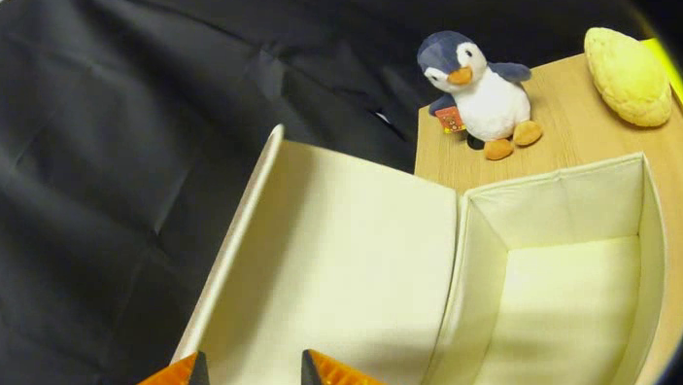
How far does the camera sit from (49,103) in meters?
0.462

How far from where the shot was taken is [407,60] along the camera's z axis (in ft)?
2.523

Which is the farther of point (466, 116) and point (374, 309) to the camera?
point (466, 116)

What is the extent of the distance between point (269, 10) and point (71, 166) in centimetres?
62.3

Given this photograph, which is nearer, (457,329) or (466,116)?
(457,329)

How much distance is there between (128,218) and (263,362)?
52.6 centimetres

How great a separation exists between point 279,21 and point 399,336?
0.802 meters

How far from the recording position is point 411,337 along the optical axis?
0.213 metres

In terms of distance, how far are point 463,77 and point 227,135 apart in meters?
0.542

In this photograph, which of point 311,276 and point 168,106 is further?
point 168,106

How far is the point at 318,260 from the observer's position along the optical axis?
0.208m

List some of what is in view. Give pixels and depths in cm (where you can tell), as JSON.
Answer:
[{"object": "plush penguin", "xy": [480, 94], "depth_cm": 42.0}, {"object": "box", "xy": [554, 319]}, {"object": "wooden table", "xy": [601, 138]}, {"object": "wall", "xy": [28, 184], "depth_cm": 40.7}]

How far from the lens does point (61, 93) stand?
1.587ft

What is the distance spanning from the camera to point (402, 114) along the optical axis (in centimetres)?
92.4

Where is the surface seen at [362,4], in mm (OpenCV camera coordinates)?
(84, -481, 602)

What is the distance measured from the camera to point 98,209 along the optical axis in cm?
49.3

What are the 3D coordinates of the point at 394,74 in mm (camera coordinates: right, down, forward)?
(168, -375, 837)

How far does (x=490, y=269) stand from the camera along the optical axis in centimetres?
29.7
